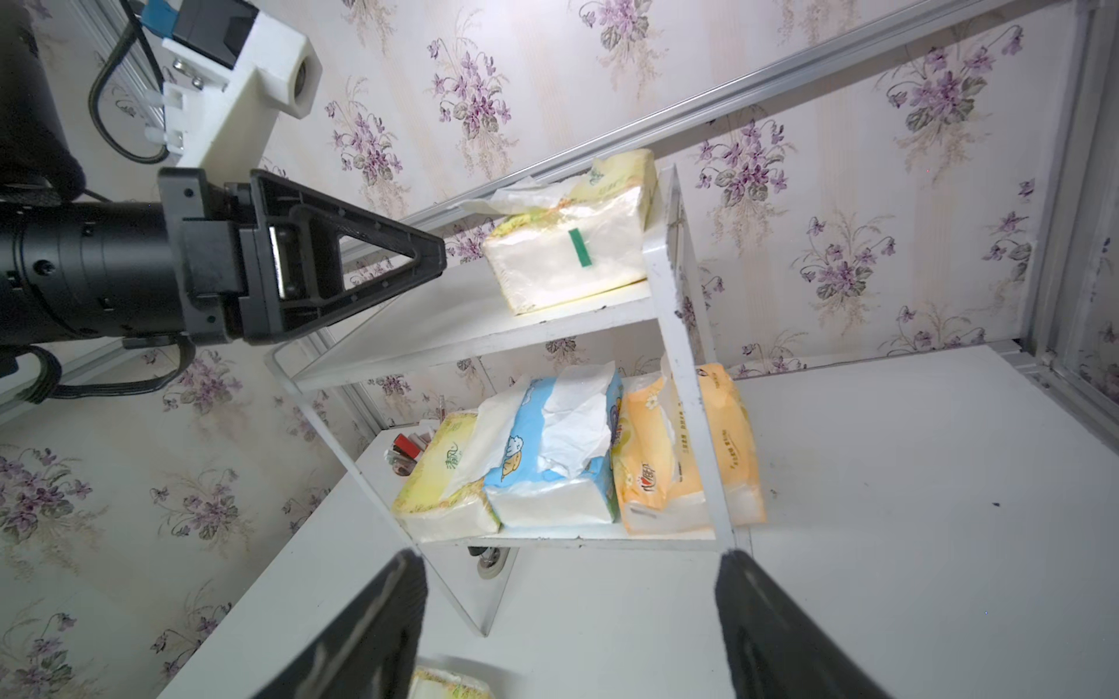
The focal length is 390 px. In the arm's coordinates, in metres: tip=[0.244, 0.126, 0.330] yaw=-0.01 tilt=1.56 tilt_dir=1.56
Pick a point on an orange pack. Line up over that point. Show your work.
Orange pack: at (677, 461)
Going straight down, the gripper lands: below the image
Error right in the image ≈ 0.038 m
Error up in the image ≈ 0.149 m
Image right, in the arm's axes = (cos(yaw), sin(yaw)) = (cos(-0.01), sin(-0.01)) = (1.000, -0.010)
Image up, in the arm's axes = (-sin(yaw), cos(yaw)) = (0.010, 1.000)
Move = error right × image right + error up × image up = 0.038 × (1.000, -0.010) + 0.149 × (0.010, 1.000) = (0.039, 0.149) m
New position = tip + move = (0.244, 0.126) + (0.039, 0.149) = (0.283, 0.275) m
Distance to move = √(0.039² + 0.149²) = 0.154 m
Lined up already (within 0.02 m)? 0.154 ≥ 0.02, so no
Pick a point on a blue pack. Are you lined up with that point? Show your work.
Blue pack: at (558, 461)
Going straight down, the gripper lands: below the image
Error right in the image ≈ -0.048 m
Error up in the image ≈ 0.170 m
Image right, in the arm's axes = (cos(yaw), sin(yaw)) = (cos(-0.01), sin(-0.01)) = (1.000, -0.010)
Image up, in the arm's axes = (-sin(yaw), cos(yaw)) = (0.010, 1.000)
Move = error right × image right + error up × image up = -0.048 × (1.000, -0.010) + 0.170 × (0.010, 1.000) = (-0.046, 0.170) m
New position = tip + move = (0.244, 0.126) + (-0.046, 0.170) = (0.198, 0.296) m
Distance to move = √((-0.046)² + 0.170²) = 0.176 m
Lined up (within 0.02 m)? 0.176 ≥ 0.02, so no
